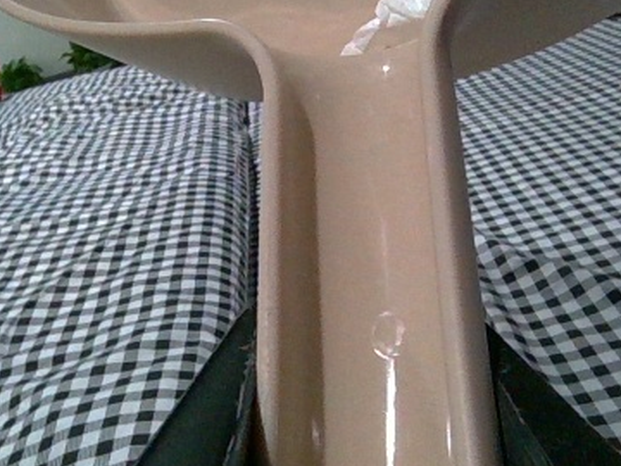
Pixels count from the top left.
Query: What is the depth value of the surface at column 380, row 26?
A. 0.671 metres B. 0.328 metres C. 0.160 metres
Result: C
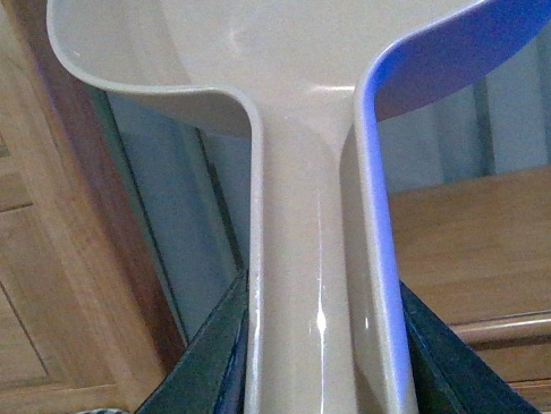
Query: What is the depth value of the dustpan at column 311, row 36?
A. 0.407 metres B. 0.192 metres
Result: B
